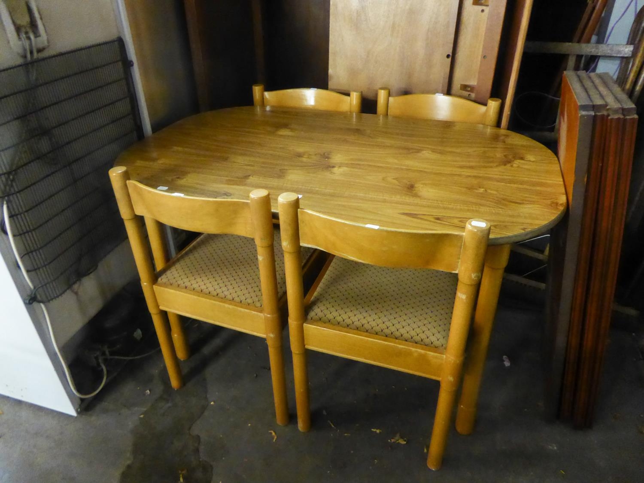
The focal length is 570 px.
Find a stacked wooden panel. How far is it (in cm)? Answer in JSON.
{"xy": [588, 236], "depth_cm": 143.3}
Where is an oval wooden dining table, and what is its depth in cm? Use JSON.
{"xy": [369, 180], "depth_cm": 144.9}
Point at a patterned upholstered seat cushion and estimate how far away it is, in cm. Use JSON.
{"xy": [225, 268], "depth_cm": 156.4}
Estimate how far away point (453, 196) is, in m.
1.366
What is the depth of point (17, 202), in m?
1.410
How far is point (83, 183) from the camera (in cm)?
162.0
